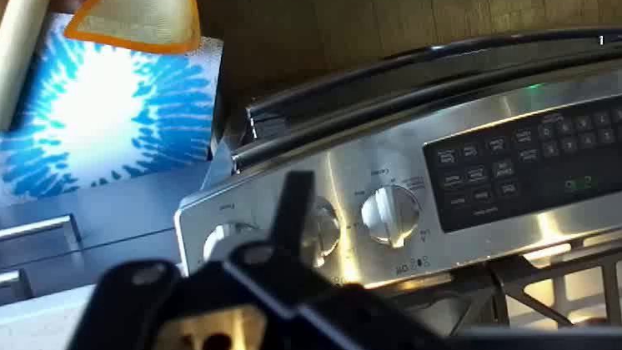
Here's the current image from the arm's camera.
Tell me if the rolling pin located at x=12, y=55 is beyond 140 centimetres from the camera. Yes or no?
No.

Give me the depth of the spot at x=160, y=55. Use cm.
107.0 centimetres.

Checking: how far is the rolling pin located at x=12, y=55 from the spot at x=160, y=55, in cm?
25.8 centimetres.

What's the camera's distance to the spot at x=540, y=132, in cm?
55.1 centimetres.

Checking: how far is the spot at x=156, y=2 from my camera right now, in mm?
1065 millimetres.

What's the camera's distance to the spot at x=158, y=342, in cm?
9.9 centimetres.

